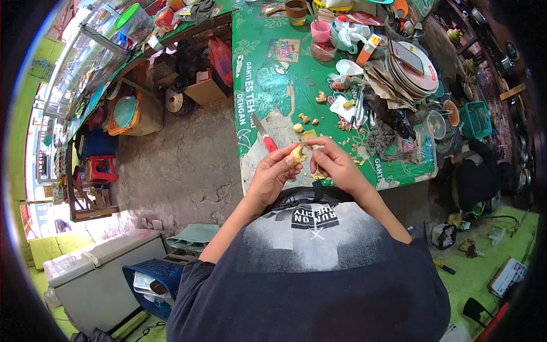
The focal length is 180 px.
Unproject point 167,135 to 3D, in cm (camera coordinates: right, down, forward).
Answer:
(-107.0, -30.8, 145.4)

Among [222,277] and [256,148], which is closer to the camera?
[222,277]

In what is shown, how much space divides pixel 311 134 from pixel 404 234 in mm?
388

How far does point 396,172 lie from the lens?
0.49m

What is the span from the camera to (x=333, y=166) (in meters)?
0.33

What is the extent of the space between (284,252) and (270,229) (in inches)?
1.74

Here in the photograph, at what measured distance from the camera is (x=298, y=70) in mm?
530

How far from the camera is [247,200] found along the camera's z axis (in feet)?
1.18

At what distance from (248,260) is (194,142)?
145.8 cm

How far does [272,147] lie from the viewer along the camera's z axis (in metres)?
0.51

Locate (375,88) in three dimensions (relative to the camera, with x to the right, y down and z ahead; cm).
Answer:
(26.9, -21.6, 39.1)

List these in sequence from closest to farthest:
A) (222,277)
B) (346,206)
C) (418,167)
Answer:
(222,277)
(346,206)
(418,167)

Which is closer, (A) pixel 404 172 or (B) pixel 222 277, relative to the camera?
(B) pixel 222 277

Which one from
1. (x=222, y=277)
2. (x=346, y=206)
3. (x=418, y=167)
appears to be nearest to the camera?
(x=222, y=277)

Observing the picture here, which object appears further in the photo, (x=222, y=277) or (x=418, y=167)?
(x=418, y=167)

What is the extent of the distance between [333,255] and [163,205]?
5.754ft

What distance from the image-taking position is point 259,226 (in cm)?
25.2

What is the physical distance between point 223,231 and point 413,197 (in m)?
1.53

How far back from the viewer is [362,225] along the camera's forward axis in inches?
8.80

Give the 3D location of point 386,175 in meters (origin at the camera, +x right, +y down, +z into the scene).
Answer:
(0.352, 0.026, 0.491)

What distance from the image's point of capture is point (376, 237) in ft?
0.66

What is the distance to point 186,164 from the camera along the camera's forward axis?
1.44 metres

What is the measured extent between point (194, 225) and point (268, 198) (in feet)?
4.43
